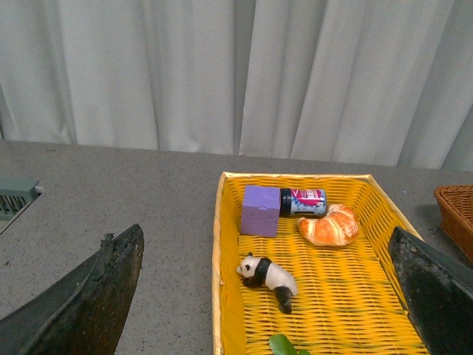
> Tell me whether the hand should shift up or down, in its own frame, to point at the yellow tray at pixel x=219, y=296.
Down.
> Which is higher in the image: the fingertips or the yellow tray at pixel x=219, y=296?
The fingertips.
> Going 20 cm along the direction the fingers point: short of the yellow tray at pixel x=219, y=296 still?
No.
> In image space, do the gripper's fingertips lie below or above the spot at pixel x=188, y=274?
Above.
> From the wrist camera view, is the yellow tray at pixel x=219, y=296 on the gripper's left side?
Yes.
